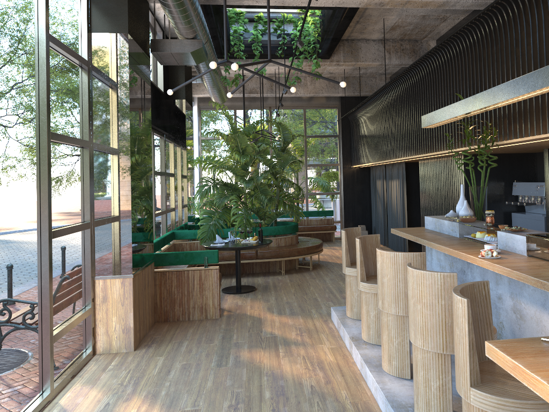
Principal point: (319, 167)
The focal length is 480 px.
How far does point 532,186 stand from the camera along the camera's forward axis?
6.81 metres

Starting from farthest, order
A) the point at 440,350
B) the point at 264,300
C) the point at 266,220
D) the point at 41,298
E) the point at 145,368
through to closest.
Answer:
the point at 266,220, the point at 264,300, the point at 145,368, the point at 41,298, the point at 440,350

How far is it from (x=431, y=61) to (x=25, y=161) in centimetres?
545

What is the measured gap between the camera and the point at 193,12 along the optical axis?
5.23m

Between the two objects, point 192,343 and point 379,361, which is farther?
point 192,343

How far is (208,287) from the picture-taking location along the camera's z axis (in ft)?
19.5

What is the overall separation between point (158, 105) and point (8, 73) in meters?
4.58

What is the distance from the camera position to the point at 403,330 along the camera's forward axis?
366 centimetres

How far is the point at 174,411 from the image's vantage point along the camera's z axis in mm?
3552

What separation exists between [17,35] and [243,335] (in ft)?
11.8

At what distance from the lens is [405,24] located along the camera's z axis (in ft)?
28.1

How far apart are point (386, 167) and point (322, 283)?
15.0 ft

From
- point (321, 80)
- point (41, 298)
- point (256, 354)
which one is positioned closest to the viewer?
point (41, 298)

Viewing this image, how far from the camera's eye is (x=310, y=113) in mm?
13505

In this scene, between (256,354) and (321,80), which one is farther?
(321,80)

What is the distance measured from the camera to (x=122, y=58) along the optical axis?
493 centimetres

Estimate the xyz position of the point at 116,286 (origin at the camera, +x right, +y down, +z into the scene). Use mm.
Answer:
(-2071, 1211, 4853)

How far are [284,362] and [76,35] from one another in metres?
3.76

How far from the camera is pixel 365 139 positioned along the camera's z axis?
461 inches

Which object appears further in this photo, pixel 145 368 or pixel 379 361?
pixel 145 368

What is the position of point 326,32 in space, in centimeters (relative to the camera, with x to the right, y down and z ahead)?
(11, -216, 760)

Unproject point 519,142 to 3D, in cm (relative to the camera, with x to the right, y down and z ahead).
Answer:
(213, -27, 510)

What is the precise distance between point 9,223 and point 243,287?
15.1 feet
